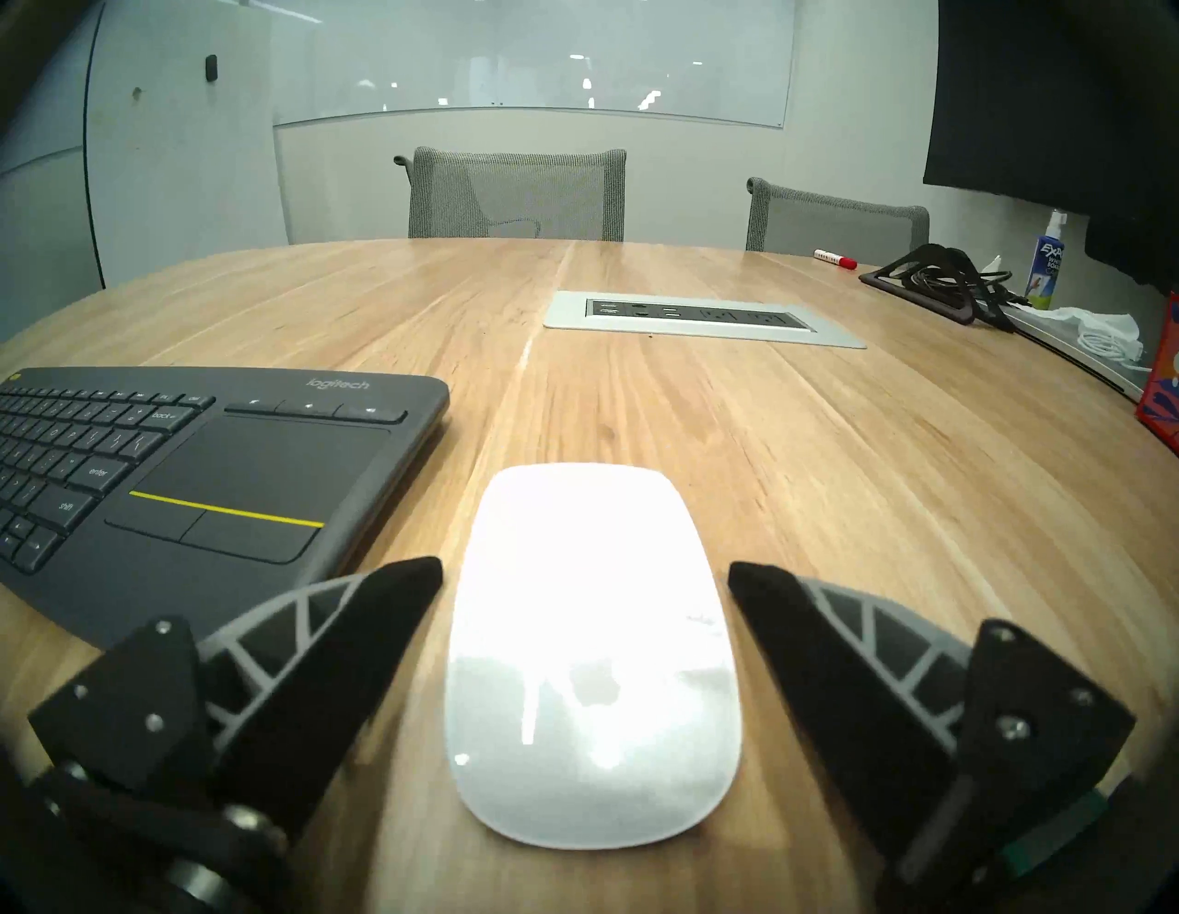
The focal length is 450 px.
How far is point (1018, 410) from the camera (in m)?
0.245
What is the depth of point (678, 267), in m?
0.611
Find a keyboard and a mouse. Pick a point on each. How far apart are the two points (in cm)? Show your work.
Keyboard: pixel (149, 483), depth ≈ 12.3 cm
Mouse: pixel (591, 715), depth ≈ 7.8 cm
Gap across the image ≈ 14.7 cm
Depth gap = 12.3 - 7.8 = 4.5 cm
Straight-line distance = √(gap across the image² + depth gap²) = √(14.7² + 4.5²) = 15.4 cm
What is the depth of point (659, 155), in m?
2.260
